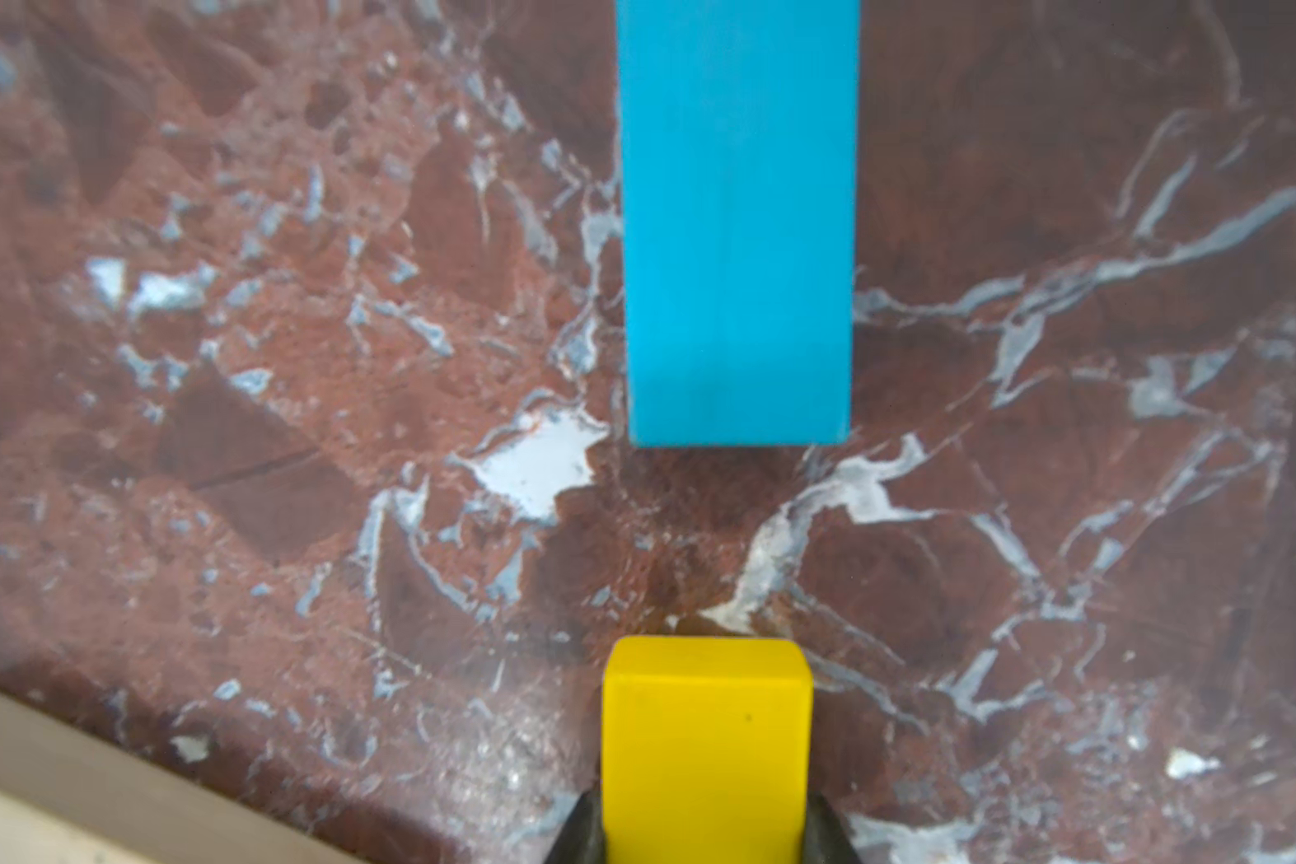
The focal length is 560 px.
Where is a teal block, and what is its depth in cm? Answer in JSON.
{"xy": [736, 215], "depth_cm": 7.0}
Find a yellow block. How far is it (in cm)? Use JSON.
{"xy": [708, 752], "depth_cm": 8.0}
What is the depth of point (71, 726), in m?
0.096
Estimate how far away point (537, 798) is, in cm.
9.7
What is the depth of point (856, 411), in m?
0.087
